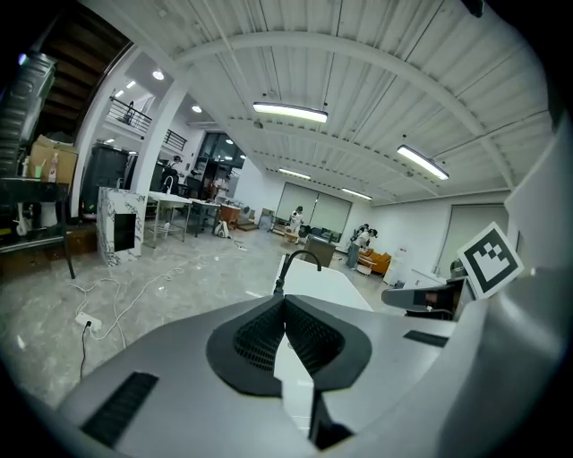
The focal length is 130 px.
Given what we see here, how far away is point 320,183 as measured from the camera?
4935mm

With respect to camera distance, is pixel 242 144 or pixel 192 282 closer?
pixel 192 282

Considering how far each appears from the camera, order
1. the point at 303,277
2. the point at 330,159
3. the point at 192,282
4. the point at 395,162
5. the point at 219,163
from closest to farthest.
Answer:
the point at 303,277 → the point at 192,282 → the point at 395,162 → the point at 330,159 → the point at 219,163

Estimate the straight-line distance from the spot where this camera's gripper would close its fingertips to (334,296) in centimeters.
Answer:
95.8

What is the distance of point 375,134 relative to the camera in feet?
6.10

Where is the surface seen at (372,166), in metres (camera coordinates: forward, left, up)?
(2.959, -2.316, 1.653)

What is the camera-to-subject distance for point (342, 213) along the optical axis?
196.61 inches

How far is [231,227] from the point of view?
14.504ft

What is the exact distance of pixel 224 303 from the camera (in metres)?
1.20

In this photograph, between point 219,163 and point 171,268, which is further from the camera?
point 219,163

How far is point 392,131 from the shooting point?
5.186 feet

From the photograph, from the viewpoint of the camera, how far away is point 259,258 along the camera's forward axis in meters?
2.68

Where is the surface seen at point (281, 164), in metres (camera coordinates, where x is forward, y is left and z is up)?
(4.632, 0.084, 2.412)

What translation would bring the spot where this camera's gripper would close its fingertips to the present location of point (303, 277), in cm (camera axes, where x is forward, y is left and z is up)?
(97.5, -15.9, -34.6)

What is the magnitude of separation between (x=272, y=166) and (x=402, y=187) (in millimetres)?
4514

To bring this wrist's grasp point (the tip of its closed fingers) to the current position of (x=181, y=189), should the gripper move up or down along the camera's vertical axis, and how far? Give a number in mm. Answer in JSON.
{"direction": "up", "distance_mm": 1208}

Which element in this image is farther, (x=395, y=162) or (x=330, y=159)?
(x=330, y=159)

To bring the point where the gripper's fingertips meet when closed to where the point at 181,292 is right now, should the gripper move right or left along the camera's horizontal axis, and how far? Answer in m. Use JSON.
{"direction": "left", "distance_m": 1.020}

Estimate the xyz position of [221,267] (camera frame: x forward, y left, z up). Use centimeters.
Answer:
(185.7, 92.0, -56.1)

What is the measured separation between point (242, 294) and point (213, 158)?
5352 mm

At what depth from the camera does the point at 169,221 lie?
213.0 cm

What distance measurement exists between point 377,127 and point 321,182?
10.570 ft

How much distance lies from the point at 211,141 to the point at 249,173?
211.7 centimetres

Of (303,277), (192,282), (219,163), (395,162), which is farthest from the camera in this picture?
(219,163)

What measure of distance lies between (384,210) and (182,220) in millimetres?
6680

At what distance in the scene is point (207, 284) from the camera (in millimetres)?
1383

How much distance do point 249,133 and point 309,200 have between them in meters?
3.08
